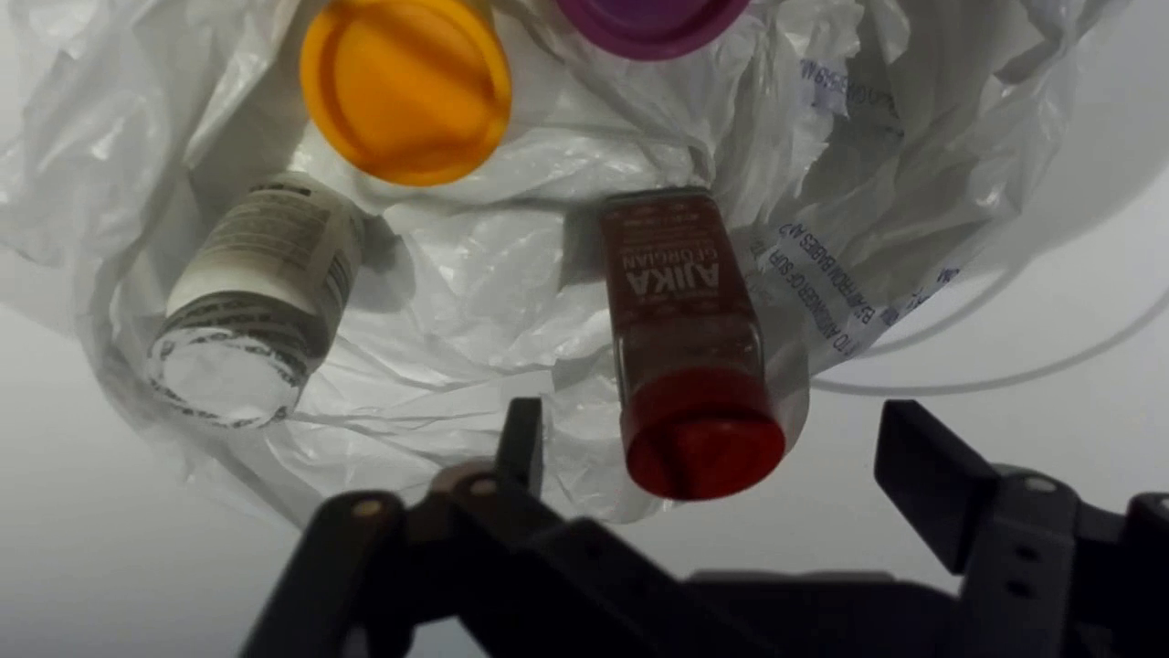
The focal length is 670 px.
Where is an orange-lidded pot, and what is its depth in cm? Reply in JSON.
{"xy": [406, 91], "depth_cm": 16.7}
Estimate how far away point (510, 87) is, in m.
0.17
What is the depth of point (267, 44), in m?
0.16
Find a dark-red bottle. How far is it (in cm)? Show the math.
Location: (680, 283)
Opposite edges: (614, 354), (759, 334)
Apparent span = sqrt((759 - 614)^2 + (354 - 334)^2) = 146 px
Real span ≈ 4.3 cm
Depth = focal length * real span / apparent span = 670 * 4.3 / 146 = 19.7 cm
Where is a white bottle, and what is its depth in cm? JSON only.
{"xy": [266, 275], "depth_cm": 19.0}
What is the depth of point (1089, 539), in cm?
10.9
